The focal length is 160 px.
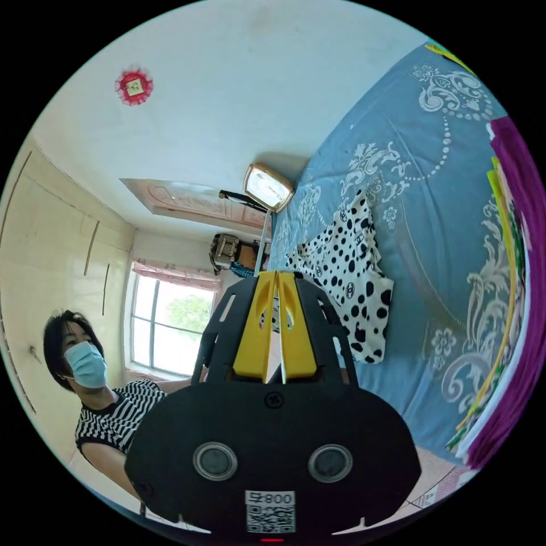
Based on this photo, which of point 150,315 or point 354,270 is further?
point 150,315

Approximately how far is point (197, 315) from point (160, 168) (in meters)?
3.217

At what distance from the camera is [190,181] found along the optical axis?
1.244 m

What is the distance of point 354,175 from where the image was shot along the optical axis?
425mm

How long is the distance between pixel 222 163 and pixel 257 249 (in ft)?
6.479

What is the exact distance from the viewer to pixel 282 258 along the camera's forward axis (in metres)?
1.025

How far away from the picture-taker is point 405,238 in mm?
251

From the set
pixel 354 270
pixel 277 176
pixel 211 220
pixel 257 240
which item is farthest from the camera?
pixel 257 240

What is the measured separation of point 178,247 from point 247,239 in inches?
66.08

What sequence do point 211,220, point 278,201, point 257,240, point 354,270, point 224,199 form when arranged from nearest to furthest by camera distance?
point 354,270 → point 278,201 → point 224,199 → point 211,220 → point 257,240

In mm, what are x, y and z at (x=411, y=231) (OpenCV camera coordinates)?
(266, -91, 237)

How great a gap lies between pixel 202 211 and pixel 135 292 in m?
2.944

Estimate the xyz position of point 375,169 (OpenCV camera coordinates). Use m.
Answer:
(0.283, -0.305, 0.336)

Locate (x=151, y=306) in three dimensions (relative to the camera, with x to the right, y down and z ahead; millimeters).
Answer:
(-3093, 718, 3230)

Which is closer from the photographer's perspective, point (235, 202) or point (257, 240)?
point (235, 202)

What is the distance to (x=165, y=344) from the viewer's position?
329.4cm

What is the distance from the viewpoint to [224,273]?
341.8cm

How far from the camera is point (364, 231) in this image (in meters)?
0.362

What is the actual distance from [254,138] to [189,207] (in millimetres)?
1743

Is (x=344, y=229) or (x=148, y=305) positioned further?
(x=148, y=305)

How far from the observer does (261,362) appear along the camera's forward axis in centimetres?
6.3

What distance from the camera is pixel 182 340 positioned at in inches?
133.97

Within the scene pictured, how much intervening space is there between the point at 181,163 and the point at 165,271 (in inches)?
109.30
